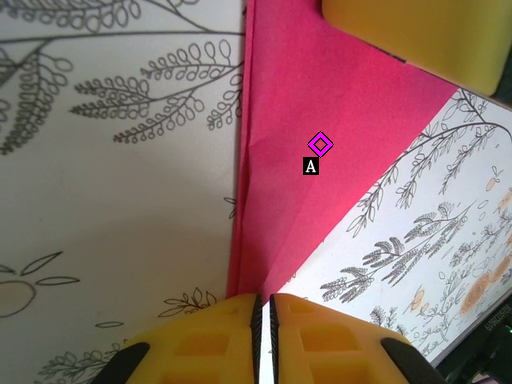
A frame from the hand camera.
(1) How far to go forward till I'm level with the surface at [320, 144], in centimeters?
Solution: roughly 1.3 centimetres
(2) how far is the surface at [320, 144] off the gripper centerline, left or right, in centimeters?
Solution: right: 1.5 centimetres
